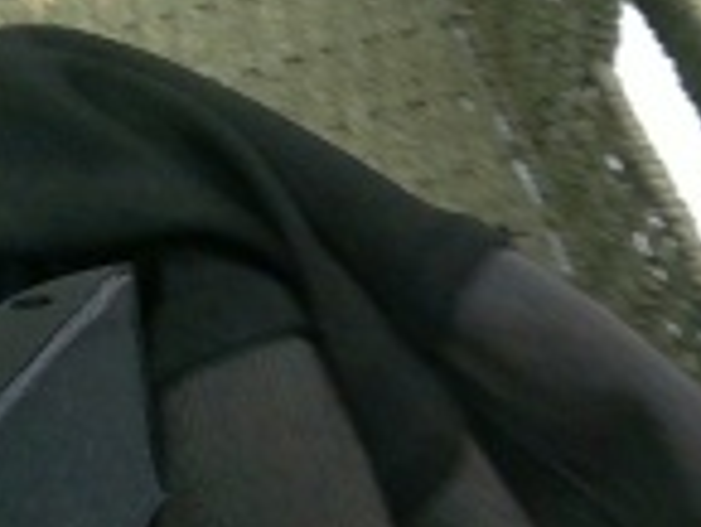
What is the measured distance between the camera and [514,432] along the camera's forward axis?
142 millimetres

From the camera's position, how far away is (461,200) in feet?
0.970

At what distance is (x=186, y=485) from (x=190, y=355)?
18 mm

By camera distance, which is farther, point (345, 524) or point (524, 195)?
point (524, 195)

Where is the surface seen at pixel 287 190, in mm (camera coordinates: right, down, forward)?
(-8, -10, 152)

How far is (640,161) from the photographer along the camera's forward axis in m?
0.223

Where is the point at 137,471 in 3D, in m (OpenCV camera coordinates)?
(-0.020, 0.020, 0.102)

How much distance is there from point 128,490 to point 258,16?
0.832 ft

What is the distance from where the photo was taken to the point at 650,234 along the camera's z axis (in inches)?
8.93

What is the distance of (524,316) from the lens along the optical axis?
0.141 metres

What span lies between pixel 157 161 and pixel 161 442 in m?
0.039

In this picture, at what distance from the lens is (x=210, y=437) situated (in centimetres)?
13.2

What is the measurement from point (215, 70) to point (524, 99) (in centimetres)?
9.4

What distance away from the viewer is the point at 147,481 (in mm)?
104

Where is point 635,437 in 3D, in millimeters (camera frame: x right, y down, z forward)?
(38, 23, 136)

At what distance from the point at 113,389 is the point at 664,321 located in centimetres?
16.1

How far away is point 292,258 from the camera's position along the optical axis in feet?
0.489

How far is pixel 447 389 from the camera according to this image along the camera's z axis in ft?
0.475

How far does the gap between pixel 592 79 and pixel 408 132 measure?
80mm
